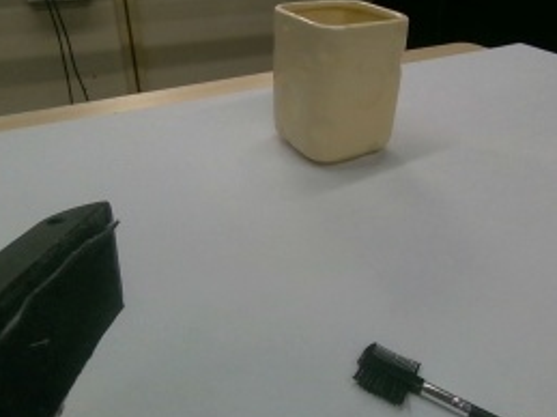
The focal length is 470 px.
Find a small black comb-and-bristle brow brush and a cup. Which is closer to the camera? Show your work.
Small black comb-and-bristle brow brush: pixel (388, 377), depth ≈ 20.3 cm
Cup: pixel (340, 35), depth ≈ 30.9 cm
Compare the depths: 20.3 < 30.9
Closer: small black comb-and-bristle brow brush
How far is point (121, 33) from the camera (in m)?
1.433
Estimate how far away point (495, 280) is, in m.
0.263
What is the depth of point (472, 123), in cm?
44.8
